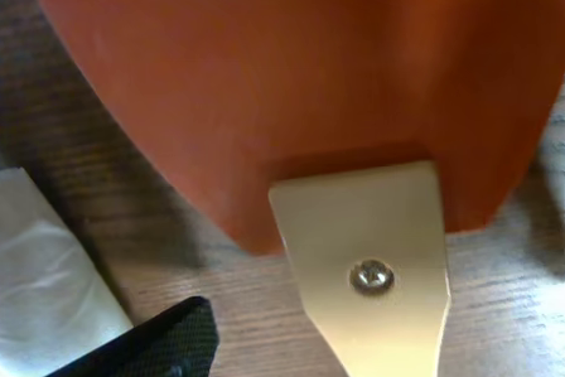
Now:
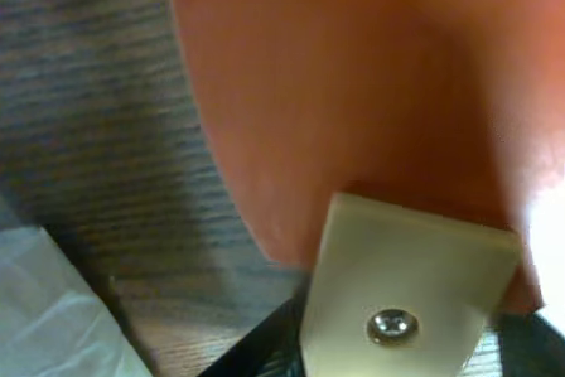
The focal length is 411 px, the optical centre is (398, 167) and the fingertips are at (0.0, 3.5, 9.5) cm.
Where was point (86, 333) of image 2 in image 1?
[58, 260]
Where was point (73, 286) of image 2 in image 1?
[46, 217]
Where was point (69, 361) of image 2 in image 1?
[42, 281]
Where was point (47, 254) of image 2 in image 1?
[22, 188]
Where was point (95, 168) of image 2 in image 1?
[66, 117]
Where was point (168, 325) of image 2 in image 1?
[138, 266]
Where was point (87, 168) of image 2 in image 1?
[60, 117]
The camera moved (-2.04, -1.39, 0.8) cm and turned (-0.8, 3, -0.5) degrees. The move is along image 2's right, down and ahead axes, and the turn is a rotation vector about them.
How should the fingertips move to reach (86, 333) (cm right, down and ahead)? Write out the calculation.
Same point in image 1: (58, 260)
Lens distortion: small
Without the rotation = (58, 260) rotated by (0.8, -3, 0.5) degrees = (20, 255)
Shift in y = 255 - 333 = -78 px
Pixels from centre = 255 - 167 = 88 px
Depth = (focal length * move down - pixels from centre * move ahead) / shift = (411 * (-1.39) - 88 * 0.8) / (-78) = (-571.29 - 70.4) / (-78) = -641.69 / (-78) = 8.2 cm
Right of the camera = (x - centre x) * depth / focal length = (86 - 398) * 8.2 / 411 = -6.2 cm
Down from the camera = (y - centre y) * depth / focal length = (333 - 167) * 8.2 / 411 = 3.3 cm
From the fingertips = (right, down, depth) - fingertips = (-6.2, 3.3, 8.2) - (0.0, 3.5, 9.5) = (-6.2, -0.2, -1.3) cm
If I closed now, would that point be between the fingertips? no
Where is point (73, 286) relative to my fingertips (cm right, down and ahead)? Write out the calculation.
Same point in image 1: (46, 217)
Lens distortion: small
Without the rotation = (46, 217) rotated by (0.8, -3, 0.5) degrees = (7, 210)
Shift in y = 210 - 286 = -76 px
Pixels from centre = 210 - 167 = 43 px
Depth = (focal length * move down - pixels from centre * move ahead) / shift = (411 * (-1.39) - 43 * 0.8) / (-76) = (-571.29 - 34.4) / (-76) = -605.69 / (-76) = 8.0 cm
Right of the camera = (x - centre x) * depth / focal length = (73 - 398) * 8.0 / 411 = -6.3 cm
Down from the camera = (y - centre y) * depth / focal length = (286 - 167) * 8.0 / 411 = 2.3 cm
From the fingertips = (right, down, depth) - fingertips = (-6.3, 2.3, 8.0) - (0.0, 3.5, 9.5) = (-6.3, -1.2, -1.5) cm
If I closed now, would that point be between the fingertips? no
